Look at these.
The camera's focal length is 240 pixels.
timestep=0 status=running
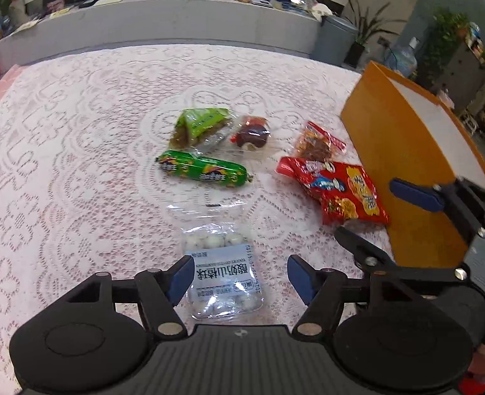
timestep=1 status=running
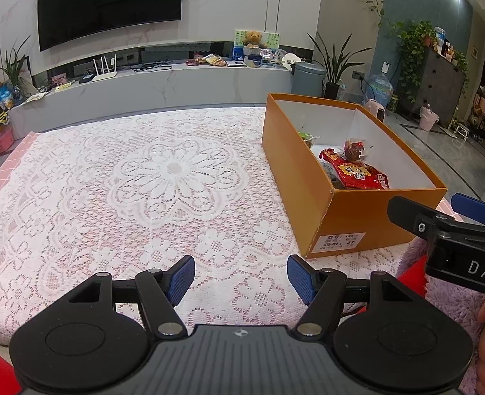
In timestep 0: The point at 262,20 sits 127.7cm from the camera.
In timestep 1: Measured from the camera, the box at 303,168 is 28.1cm away.
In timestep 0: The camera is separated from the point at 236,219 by 22.4cm.
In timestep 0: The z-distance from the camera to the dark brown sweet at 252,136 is 24.7cm.
